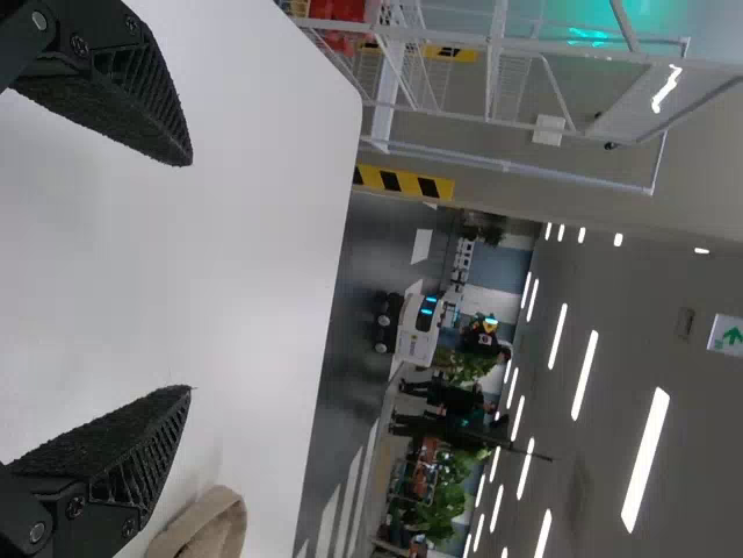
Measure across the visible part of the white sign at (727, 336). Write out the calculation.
Real size ~ 22.4 cm
Edges: (724, 352), (731, 316)
Size in pixels = sqrt((731 - 724)**2 + (352 - 316)**2) = 37 px
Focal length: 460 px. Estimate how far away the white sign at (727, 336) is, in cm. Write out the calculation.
Depth = focal length * real size / size in pixels = 460 * 22.4 / 37 = 278.5 cm
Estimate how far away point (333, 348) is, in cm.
369.6
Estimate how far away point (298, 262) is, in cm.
49.9
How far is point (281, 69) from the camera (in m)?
0.38
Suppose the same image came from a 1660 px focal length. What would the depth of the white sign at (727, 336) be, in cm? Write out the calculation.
Depth = focal length * real size / size in pixels = 1660 * 22.4 / 37 = 1005.0 cm
